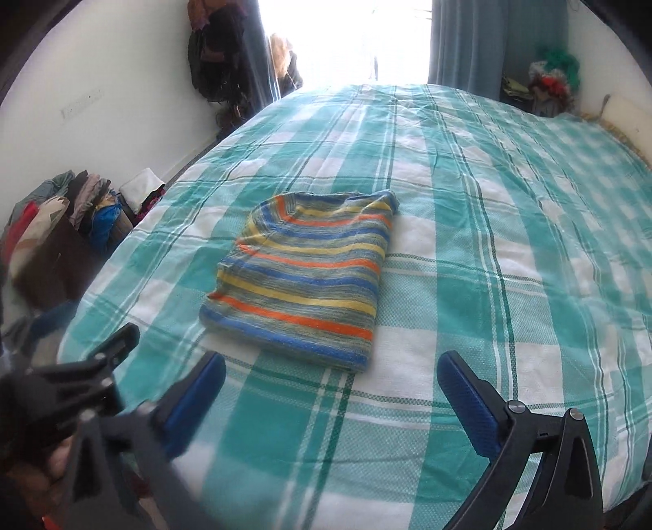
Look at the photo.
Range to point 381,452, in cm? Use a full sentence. The depth at point 381,452 is 16.6 centimeters.
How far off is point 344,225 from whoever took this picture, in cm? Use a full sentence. The estimated depth of point 344,225 from the camera is 34.5 centimeters.
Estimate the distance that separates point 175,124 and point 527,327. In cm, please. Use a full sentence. The 3D distance between point 175,124 and point 527,327 comes to 231.9 centimeters.
